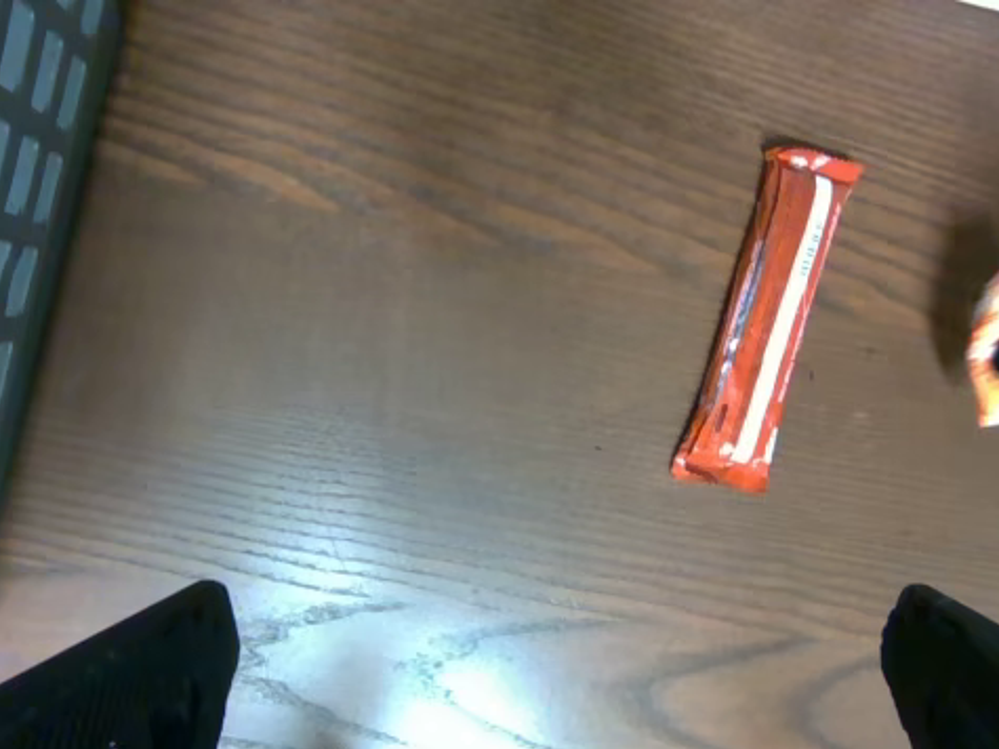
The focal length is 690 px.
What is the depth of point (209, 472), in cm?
31.6
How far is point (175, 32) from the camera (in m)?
0.302
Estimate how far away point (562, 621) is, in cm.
35.4
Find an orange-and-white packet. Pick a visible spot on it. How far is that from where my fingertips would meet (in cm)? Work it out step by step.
Where the fingertips would meet: at (547, 622), depth: about 9.5 cm
Orange-and-white packet: at (726, 449), depth: about 34.9 cm
Ahead = object depth - fingertip depth = 34.9 - 9.5 = 25.4 cm
Right of the fingertips: about 8.9 cm
Down from the fingertips: about 0.1 cm
Total distance = sqrt(ahead^2 + right^2 + down^2) = sqrt(25.4^2 + 8.9^2 + 0.1^2) = 26.9 cm
